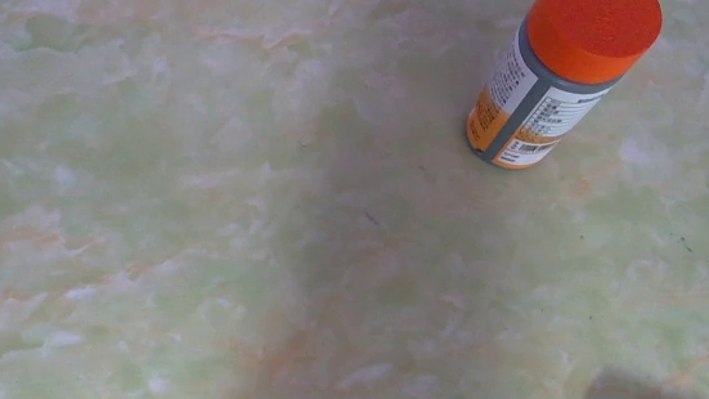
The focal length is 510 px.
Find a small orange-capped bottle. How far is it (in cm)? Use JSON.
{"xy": [593, 21], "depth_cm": 20.7}
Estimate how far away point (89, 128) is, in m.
0.297
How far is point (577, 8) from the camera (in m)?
0.208
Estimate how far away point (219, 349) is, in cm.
26.7
